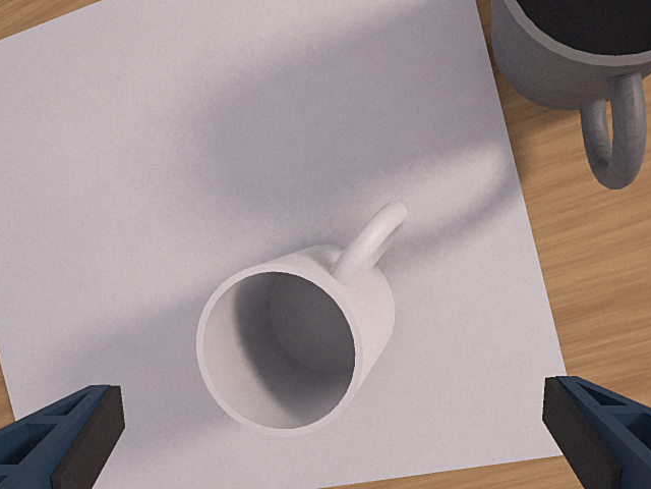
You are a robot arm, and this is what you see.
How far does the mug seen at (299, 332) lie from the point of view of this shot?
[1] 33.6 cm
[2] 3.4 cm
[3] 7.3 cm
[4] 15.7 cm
[1] 33.6 cm
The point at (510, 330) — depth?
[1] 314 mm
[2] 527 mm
[1] 314 mm
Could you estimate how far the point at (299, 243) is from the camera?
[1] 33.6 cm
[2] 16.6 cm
[1] 33.6 cm
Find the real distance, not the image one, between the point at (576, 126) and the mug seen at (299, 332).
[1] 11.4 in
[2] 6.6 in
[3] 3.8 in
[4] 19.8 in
[2] 6.6 in
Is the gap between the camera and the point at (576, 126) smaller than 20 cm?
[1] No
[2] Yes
[1] No
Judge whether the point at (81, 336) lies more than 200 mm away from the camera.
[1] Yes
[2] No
[1] Yes
